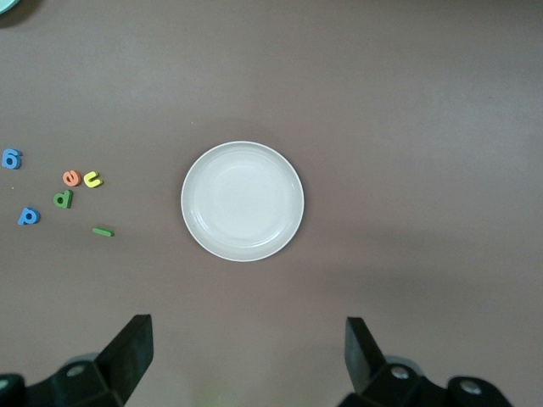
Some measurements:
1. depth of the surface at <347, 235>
56.6 cm
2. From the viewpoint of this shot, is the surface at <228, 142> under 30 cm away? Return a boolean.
false
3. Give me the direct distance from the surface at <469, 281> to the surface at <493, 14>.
43.7 cm
